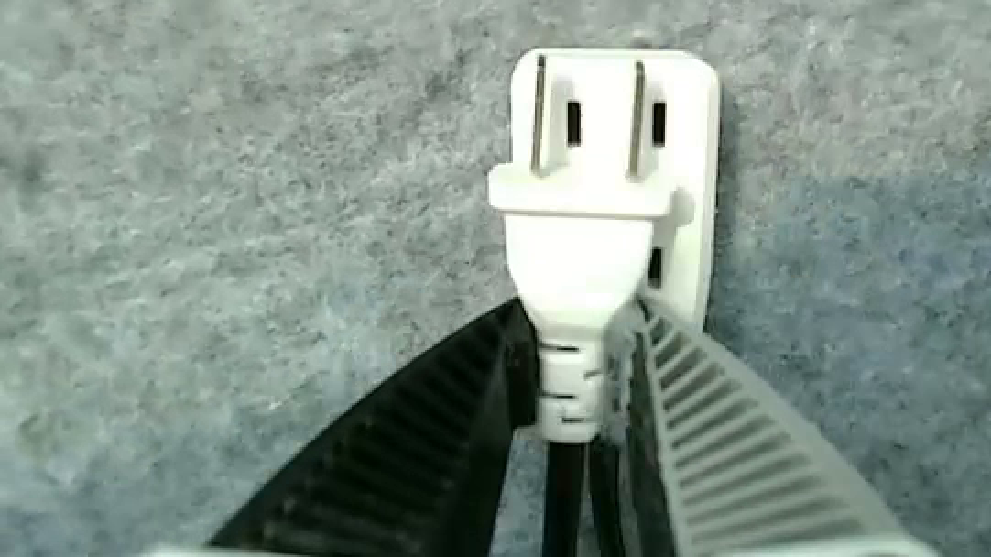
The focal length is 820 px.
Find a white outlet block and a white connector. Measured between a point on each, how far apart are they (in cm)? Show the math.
White outlet block: at (588, 81), depth ~ 12.1 cm
White connector: at (596, 200), depth ~ 12.1 cm
Gap in the image plane ~ 1.7 cm
Depth gap = 12.1 - 12.1 = 0.0 cm
Straight-line distance = sqrt(gap in the image plane**2 + depth gap**2) = sqrt(1.7**2 + 0.0**2) = 1.7 cm
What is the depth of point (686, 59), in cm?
12.4
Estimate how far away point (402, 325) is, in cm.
13.6
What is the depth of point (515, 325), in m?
0.123
